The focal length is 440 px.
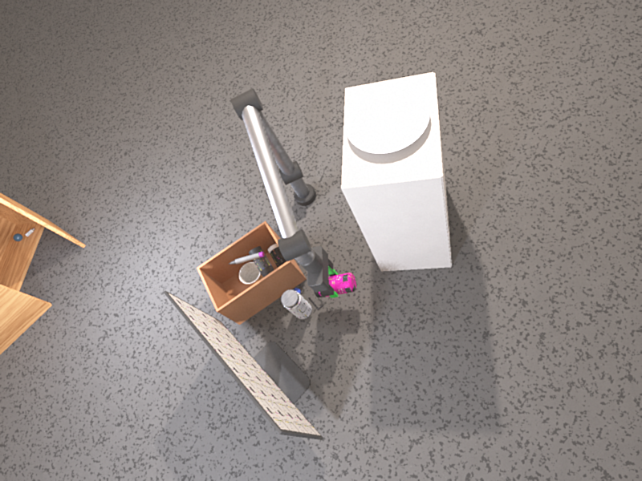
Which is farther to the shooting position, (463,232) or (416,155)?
(463,232)

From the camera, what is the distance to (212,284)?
162.0 cm

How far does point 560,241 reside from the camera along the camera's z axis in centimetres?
142.6

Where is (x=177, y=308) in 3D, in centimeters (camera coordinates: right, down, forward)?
(-40.5, 19.2, 125.3)

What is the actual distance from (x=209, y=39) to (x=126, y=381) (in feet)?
5.992

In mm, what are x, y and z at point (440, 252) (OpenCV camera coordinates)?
(374, 37, 1392)

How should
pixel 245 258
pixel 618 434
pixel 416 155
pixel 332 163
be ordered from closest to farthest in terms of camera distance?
pixel 416 155 → pixel 618 434 → pixel 245 258 → pixel 332 163

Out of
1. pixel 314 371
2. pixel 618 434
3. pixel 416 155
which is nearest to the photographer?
pixel 416 155

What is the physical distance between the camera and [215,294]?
1575mm

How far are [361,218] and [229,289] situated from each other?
0.725 meters

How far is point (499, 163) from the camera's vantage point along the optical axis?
5.281ft

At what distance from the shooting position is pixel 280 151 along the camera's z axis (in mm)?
1498

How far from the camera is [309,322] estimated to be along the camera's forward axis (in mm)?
1561

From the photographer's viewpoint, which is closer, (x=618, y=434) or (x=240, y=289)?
(x=618, y=434)

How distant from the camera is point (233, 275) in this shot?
5.691 ft

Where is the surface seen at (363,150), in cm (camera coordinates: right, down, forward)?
(10.6, -22.2, 109.1)

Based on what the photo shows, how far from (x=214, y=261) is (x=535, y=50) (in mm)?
1511

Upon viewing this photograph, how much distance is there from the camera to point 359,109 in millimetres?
1161

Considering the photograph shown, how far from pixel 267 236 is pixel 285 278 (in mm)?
195

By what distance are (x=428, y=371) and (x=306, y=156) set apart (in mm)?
1001

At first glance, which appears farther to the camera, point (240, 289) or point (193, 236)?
point (193, 236)

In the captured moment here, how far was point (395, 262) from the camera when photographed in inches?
58.54

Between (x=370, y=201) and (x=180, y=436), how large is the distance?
1.056 meters
